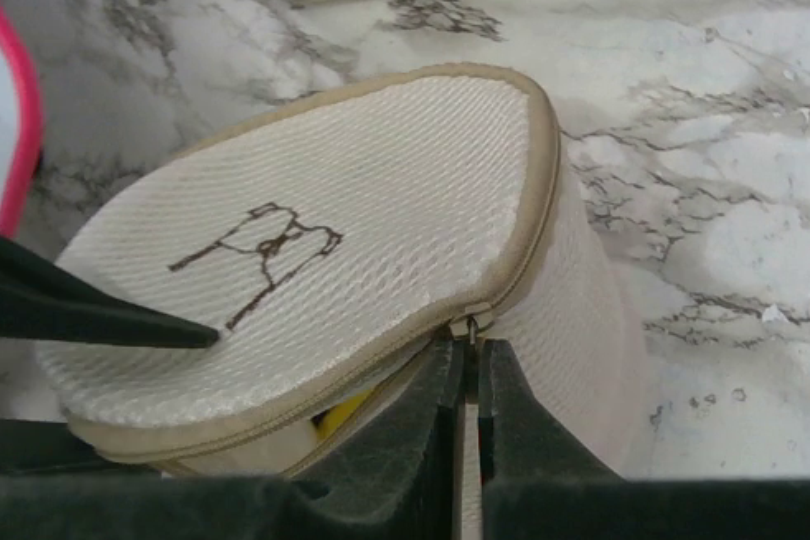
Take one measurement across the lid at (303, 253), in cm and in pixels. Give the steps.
Actual span ≈ 13.4 cm
Endpoints: (55, 389), (552, 119)
Apparent span = sqrt((552 - 55)^2 + (389 - 119)^2) = 566 px
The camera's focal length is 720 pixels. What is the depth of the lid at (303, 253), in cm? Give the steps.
Distance = focal length * actual span / apparent span = 720 * 13.4 / 566 = 17.0 cm
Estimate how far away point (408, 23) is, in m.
0.382
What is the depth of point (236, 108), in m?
0.403
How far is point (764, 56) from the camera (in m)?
0.327
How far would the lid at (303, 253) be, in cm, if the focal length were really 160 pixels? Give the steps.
Distance = focal length * actual span / apparent span = 160 * 13.4 / 566 = 3.8 cm
